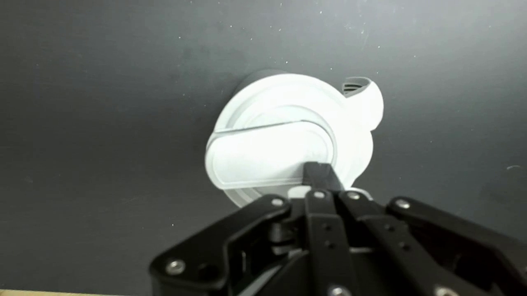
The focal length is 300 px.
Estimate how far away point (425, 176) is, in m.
0.432
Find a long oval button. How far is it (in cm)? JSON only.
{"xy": [263, 153], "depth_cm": 17.0}
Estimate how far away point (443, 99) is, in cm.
40.3
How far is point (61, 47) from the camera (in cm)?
36.7
